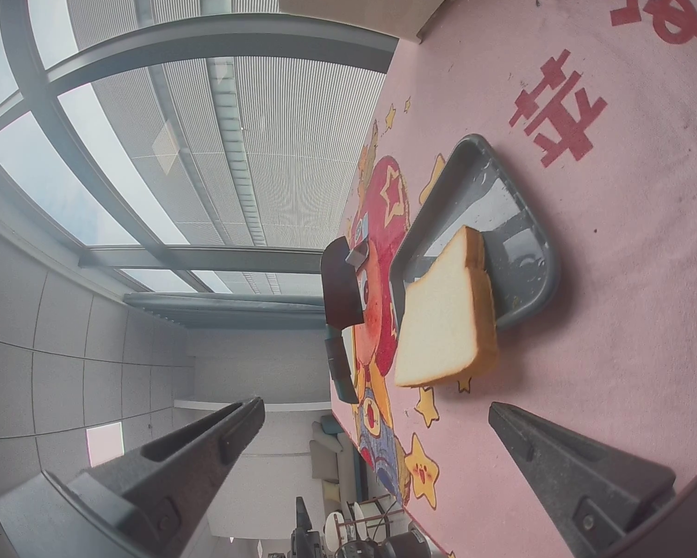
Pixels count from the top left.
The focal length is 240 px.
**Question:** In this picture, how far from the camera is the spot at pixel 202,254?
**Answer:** about 1.68 meters

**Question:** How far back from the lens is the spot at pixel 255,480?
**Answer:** about 2.92 meters

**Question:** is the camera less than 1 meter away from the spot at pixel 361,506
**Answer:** no

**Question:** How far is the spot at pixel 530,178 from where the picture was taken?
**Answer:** about 0.09 meters

